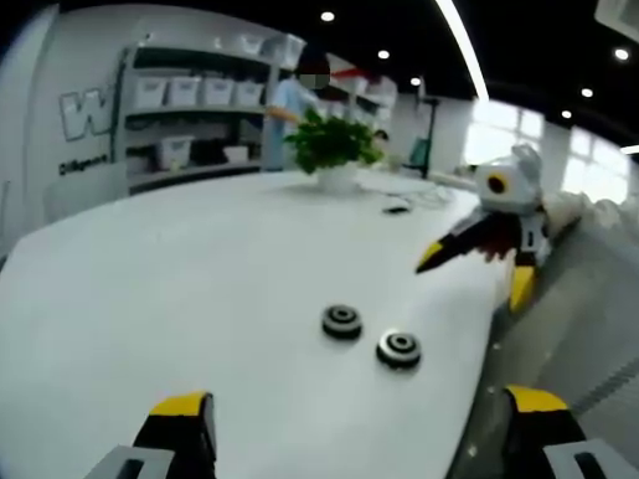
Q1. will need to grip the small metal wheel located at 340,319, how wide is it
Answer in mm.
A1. 40 mm

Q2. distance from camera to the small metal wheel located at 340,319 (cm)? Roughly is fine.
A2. 26 cm

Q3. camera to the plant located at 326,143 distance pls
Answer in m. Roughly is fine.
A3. 0.82 m

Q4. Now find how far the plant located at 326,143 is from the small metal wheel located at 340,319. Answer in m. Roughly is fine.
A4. 0.74 m

